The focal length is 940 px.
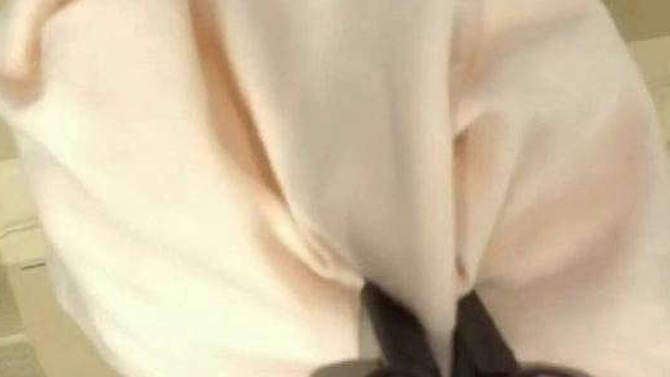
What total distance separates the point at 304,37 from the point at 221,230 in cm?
3.7

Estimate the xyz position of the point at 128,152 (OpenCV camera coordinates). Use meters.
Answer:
(-0.037, -0.006, 0.165)

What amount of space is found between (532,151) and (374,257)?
0.033 m

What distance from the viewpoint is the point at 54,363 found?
24.07 inches

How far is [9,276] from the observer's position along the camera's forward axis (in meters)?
0.579

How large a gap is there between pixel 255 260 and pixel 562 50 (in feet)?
0.212

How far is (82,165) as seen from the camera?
0.166m

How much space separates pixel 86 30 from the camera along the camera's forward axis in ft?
0.547

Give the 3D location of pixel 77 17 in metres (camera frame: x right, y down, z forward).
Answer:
(-0.047, -0.031, 0.167)

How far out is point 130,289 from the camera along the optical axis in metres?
0.168

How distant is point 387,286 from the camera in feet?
0.522

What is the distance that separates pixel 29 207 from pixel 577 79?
0.453m

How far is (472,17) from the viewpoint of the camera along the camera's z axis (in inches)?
6.49

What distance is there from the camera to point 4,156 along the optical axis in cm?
54.2

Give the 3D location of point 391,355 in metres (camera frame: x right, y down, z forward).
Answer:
(0.008, 0.025, 0.140)

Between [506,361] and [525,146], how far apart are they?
40 mm

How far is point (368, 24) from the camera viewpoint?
0.532ft

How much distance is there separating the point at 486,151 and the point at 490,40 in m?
0.020
